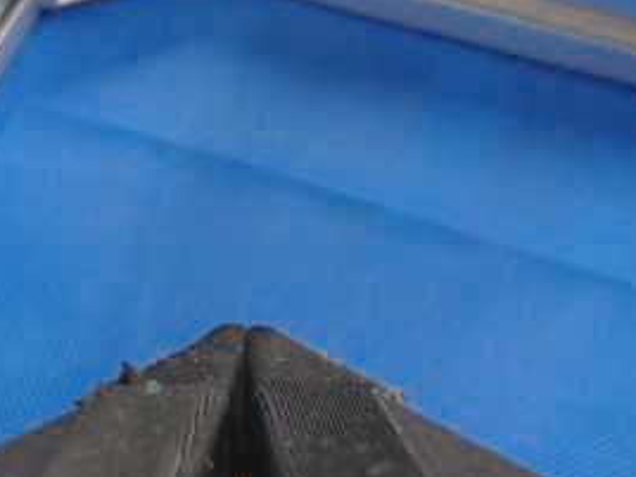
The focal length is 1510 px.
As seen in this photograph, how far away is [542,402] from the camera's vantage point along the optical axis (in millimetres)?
274

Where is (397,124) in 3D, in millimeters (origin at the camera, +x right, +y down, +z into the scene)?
(17, -24, 319)

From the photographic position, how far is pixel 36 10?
33.6 centimetres

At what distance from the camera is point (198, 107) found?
31.7cm

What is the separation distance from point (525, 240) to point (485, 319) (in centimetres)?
2.3

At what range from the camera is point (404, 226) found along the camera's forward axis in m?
0.300

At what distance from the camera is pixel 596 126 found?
32.5 cm

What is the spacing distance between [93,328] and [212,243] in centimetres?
3.1

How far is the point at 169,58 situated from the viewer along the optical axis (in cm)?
32.8

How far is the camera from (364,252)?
0.294m

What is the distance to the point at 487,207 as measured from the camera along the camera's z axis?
1.003ft

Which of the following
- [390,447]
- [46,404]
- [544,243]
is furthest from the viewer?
[544,243]

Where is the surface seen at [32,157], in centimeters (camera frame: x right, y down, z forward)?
(-5.8, -1.6, 30.4)

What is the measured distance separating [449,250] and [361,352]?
32 millimetres

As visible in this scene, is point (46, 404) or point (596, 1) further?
point (596, 1)

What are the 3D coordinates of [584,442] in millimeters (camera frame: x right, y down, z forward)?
(47, 36, 270)

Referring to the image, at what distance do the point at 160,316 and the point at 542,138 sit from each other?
0.093 meters

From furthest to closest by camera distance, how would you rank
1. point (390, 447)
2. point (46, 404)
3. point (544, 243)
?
point (544, 243) → point (46, 404) → point (390, 447)

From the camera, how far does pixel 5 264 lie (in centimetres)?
28.4

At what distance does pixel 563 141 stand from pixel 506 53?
0.028 meters

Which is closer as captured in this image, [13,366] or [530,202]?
[13,366]

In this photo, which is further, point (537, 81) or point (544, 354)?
point (537, 81)
